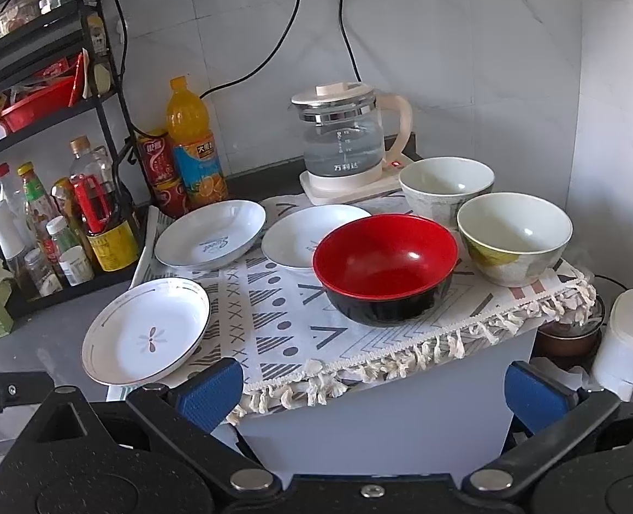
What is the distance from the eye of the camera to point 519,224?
522mm

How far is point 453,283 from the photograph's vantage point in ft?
1.68

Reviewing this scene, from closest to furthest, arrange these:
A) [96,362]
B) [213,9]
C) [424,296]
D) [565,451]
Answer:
[565,451], [424,296], [96,362], [213,9]

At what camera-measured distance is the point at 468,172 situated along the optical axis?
643 mm

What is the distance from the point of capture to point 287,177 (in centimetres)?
85.4

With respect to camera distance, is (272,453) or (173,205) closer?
(272,453)

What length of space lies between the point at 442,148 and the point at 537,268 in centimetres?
57.7

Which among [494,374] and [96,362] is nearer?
[96,362]

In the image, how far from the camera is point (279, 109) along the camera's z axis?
0.80m

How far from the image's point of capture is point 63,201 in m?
0.62

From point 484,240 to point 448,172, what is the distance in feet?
0.60

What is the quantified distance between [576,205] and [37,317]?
145.4 centimetres

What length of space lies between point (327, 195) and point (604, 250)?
899 millimetres

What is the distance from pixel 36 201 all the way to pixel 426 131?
848 millimetres

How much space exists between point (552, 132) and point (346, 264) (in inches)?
34.15

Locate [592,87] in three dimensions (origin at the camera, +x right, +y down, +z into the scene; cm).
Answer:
(74.6, -48.5, 86.8)

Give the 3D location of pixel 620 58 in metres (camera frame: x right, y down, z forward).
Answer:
(0.753, -0.524, 0.731)

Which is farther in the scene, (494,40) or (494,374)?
(494,40)

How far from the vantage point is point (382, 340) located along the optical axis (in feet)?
1.51

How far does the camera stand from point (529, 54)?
0.84 metres

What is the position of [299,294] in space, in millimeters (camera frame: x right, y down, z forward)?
(-23, 50, 550)

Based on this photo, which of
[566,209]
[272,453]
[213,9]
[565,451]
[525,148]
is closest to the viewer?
[565,451]

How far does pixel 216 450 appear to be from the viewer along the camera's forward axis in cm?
6.5
